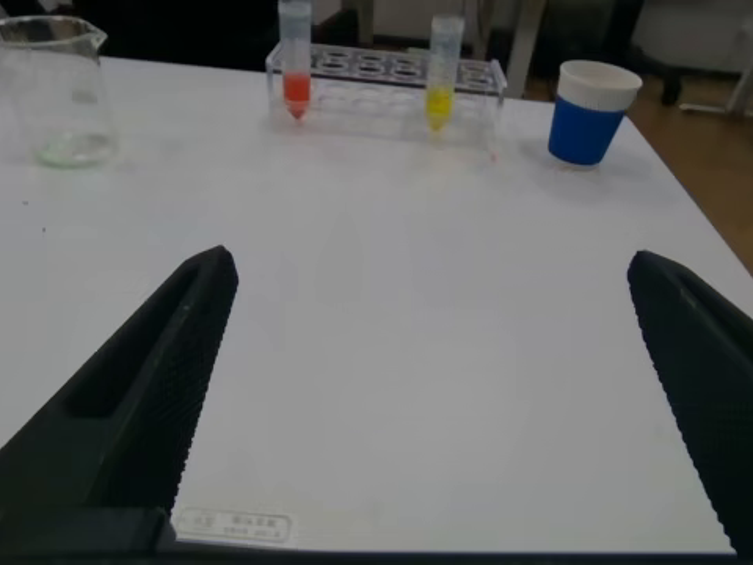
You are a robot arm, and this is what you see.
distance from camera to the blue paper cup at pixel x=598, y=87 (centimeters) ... 46.5
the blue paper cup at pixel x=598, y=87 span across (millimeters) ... 62
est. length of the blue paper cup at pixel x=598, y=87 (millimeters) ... 104
